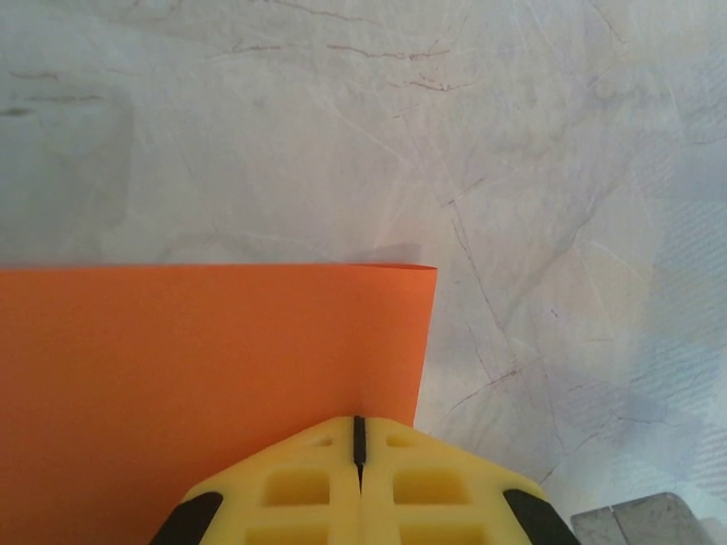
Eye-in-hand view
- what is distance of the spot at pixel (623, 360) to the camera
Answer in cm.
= 17.4
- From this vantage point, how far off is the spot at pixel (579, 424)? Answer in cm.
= 16.2
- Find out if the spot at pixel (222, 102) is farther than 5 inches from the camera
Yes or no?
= no
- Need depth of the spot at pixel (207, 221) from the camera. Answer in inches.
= 2.7
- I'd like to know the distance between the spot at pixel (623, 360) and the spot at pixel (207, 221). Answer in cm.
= 17.1
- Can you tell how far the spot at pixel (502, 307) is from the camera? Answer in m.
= 0.119
